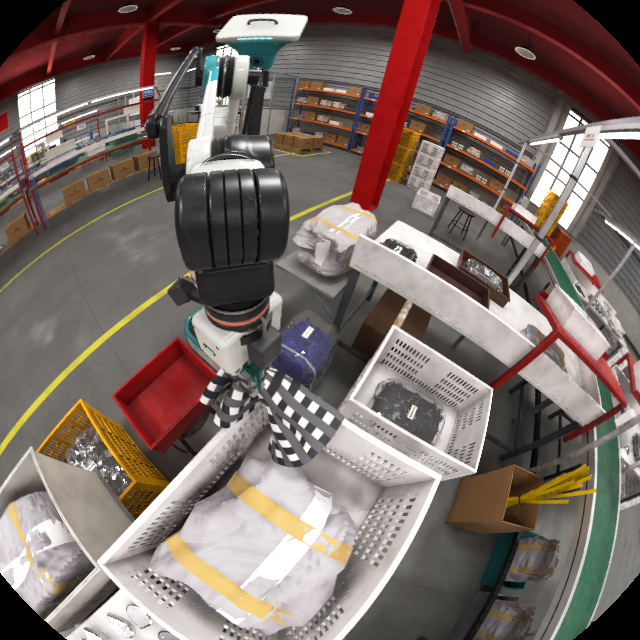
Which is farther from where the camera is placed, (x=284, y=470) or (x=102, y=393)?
(x=102, y=393)

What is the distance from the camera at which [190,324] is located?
129.1cm

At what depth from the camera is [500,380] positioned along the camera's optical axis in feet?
2.861

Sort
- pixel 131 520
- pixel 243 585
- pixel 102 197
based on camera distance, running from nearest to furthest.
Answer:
1. pixel 243 585
2. pixel 131 520
3. pixel 102 197

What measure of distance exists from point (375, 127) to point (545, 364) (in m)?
2.968

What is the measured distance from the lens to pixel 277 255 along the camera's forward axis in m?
0.163

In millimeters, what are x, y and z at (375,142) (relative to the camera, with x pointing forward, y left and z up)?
(2411, -679, 2171)

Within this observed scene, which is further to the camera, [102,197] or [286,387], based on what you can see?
[102,197]

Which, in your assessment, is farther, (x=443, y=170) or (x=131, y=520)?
(x=443, y=170)

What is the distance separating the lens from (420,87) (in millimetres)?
4211

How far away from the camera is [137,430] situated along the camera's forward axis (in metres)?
0.576

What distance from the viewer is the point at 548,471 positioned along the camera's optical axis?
1.129 meters

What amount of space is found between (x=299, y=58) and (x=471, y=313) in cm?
990.6

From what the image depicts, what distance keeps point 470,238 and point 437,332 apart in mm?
2737

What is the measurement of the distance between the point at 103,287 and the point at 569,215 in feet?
31.416

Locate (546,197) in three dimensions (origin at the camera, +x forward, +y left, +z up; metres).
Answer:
(3.830, -5.835, 3.156)

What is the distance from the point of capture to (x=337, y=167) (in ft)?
15.032

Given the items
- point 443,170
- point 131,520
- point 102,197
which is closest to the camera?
point 131,520

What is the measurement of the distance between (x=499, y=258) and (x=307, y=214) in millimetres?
3282

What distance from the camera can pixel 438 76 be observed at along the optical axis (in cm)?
372.2

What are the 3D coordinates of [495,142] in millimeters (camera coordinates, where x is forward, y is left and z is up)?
(3842, -4351, 4401)

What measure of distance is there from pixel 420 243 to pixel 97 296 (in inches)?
98.47

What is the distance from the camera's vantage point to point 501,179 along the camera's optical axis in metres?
4.668
